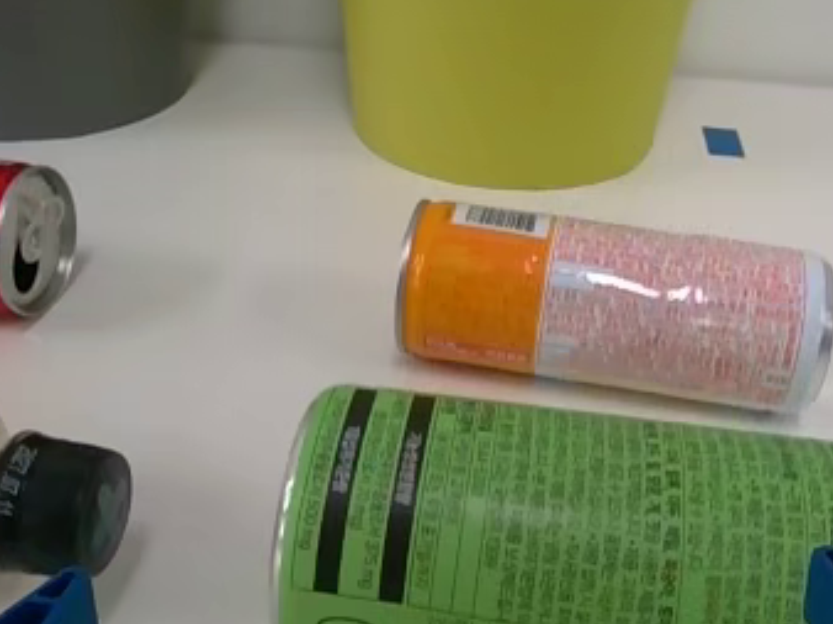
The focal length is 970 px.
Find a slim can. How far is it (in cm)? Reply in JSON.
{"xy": [733, 321], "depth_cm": 28.9}
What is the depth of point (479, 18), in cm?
40.2
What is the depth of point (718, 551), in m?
0.187
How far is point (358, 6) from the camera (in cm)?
43.6
